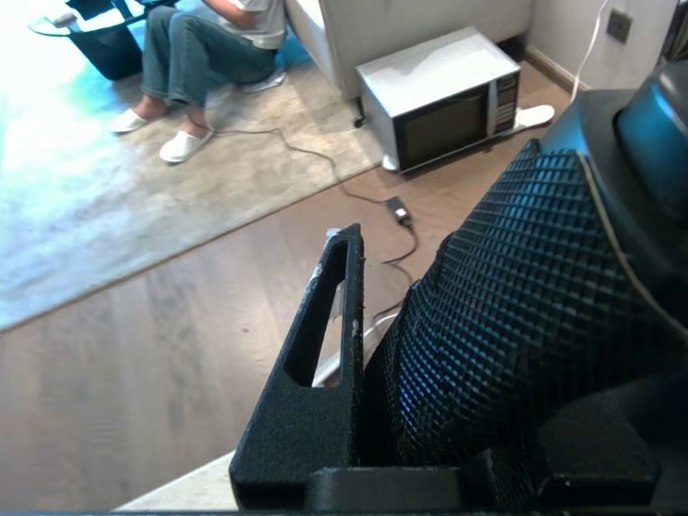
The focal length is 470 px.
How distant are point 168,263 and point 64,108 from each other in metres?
1.475

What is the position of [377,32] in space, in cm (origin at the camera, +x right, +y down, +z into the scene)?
(12.7, -84.8, 174.0)

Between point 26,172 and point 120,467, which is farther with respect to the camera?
point 26,172

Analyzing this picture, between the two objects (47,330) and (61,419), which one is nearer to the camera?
(61,419)

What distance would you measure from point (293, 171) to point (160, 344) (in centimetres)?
85.2

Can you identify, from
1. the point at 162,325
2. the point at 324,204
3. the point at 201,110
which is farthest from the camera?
the point at 201,110

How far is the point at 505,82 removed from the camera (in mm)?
1622

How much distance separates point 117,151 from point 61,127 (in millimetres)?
500

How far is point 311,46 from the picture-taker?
204.2cm

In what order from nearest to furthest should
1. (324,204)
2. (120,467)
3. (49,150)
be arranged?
(120,467) < (324,204) < (49,150)

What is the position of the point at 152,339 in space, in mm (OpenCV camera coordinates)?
(-637, 271, 1581)

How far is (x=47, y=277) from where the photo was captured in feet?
6.060

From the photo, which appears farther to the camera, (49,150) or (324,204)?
(49,150)

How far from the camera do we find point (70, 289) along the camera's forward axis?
1783mm

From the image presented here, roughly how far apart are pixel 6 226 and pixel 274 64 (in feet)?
4.728

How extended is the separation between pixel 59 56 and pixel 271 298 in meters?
2.541

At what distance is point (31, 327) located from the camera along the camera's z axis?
5.652ft

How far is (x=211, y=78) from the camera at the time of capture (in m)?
2.435

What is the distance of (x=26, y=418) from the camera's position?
149.5 centimetres

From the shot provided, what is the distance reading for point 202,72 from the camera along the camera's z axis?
2020 millimetres

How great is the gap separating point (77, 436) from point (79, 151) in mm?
1486

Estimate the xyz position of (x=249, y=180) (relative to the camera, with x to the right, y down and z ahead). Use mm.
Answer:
(-390, -322, 1965)

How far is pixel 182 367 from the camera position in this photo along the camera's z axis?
4.890ft
